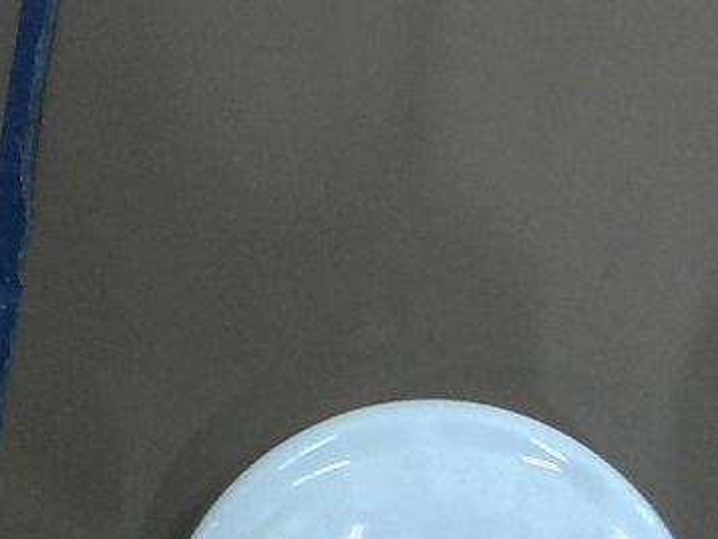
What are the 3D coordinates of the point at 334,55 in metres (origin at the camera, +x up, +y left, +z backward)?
(0.044, 0.005, -0.190)

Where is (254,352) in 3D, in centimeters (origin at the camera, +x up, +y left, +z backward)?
(-1.7, 2.2, -19.5)

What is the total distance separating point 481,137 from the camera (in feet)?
0.63

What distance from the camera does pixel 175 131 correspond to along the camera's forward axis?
19.2 centimetres

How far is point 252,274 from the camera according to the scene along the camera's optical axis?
0.636ft

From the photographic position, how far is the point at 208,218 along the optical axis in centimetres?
19.3

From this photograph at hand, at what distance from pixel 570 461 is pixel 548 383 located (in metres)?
0.02

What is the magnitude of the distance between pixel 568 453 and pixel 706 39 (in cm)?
8.9

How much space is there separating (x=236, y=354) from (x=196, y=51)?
6.3cm

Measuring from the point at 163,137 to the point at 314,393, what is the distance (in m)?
0.06

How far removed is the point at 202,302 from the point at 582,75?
9.1 centimetres

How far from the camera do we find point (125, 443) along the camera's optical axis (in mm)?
197

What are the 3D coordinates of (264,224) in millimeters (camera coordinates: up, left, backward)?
(9, 19, -193)

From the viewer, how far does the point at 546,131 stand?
0.625 feet

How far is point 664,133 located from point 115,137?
0.11 m

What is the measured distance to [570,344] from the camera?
19.4 cm

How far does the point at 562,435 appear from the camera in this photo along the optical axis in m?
0.19

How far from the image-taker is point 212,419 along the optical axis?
0.20 meters
